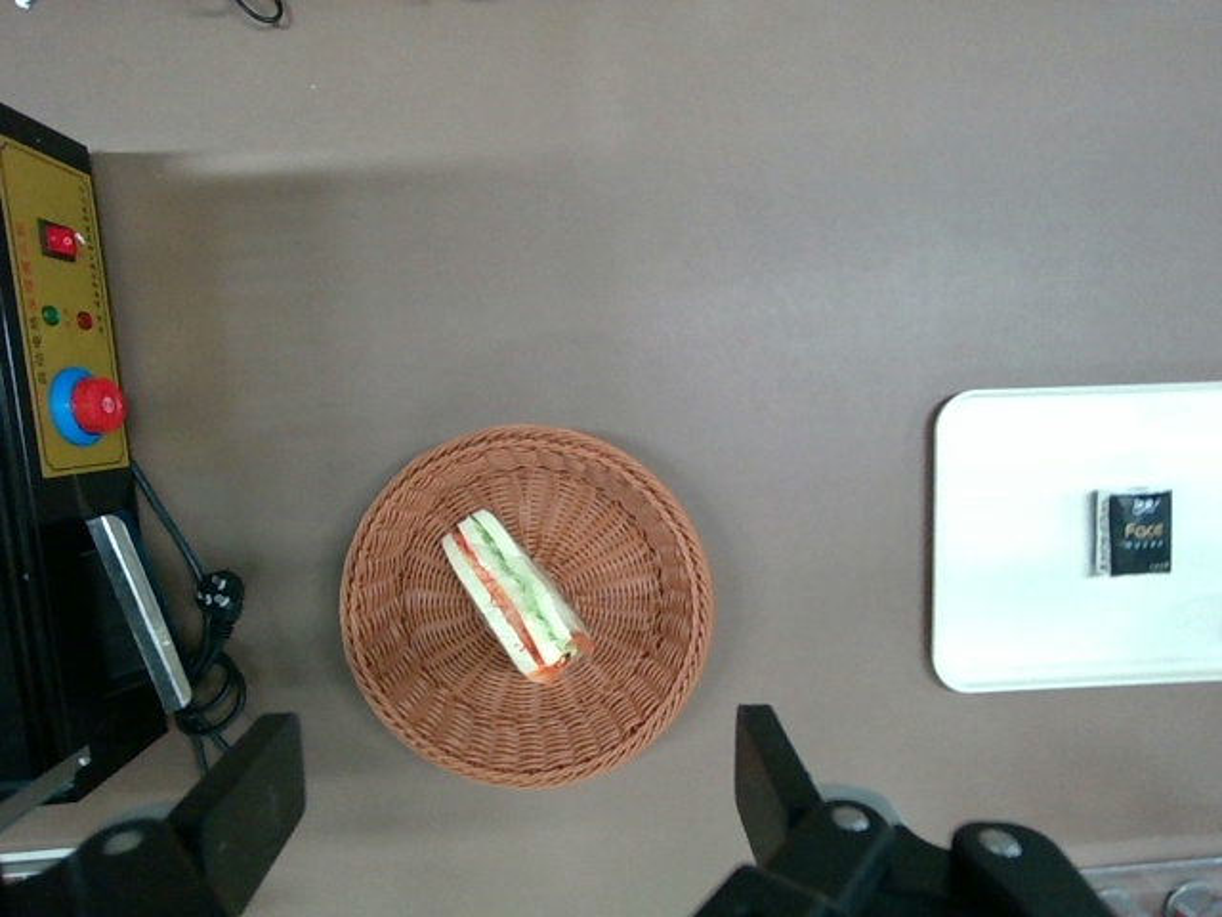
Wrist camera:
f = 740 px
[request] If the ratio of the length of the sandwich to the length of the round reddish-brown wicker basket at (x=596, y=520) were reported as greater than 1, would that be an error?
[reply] yes
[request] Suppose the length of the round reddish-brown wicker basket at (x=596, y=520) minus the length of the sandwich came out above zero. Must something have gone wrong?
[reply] no
